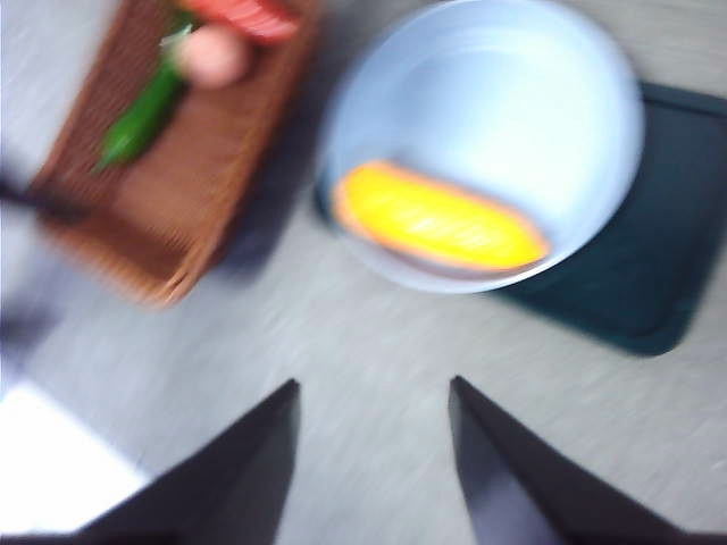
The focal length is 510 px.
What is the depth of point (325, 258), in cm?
38.9
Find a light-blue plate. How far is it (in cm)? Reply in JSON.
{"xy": [512, 102], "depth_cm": 34.8}
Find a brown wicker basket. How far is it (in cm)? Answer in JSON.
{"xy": [159, 204], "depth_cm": 44.9}
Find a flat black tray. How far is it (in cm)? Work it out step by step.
Position in the image: (635, 250)
Edges: (583, 330), (688, 92)
Size in the image = sqrt((688 - 583)^2 + (330 - 92)^2) = 260 px
Physical size ≈ 15.7 cm
Depth = focal length * physical size / size in the image = 510 * 15.7 / 260 = 30.8 cm
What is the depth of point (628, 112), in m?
0.32
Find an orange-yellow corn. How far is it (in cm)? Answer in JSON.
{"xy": [436, 224], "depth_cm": 31.9}
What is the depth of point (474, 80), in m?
0.36
